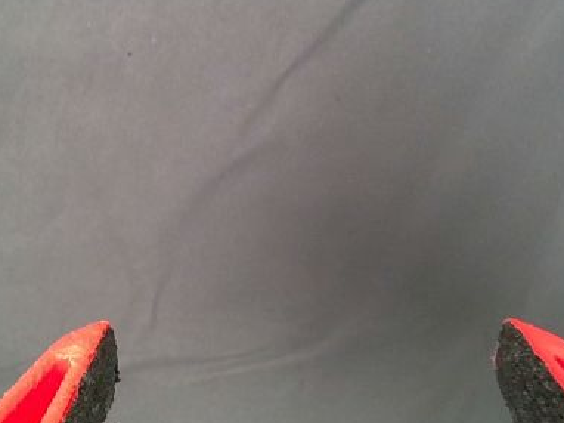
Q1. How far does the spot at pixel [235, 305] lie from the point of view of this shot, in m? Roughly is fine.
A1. Around 0.26 meters.

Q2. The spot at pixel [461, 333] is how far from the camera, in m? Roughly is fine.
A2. The depth is 0.27 meters.

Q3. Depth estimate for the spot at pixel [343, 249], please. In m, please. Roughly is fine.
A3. It's roughly 0.25 meters from the lens.

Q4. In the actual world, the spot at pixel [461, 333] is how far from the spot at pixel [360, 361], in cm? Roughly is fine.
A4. About 5 centimeters.

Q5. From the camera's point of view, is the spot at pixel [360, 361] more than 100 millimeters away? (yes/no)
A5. Yes

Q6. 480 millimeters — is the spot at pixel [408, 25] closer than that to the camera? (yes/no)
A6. Yes

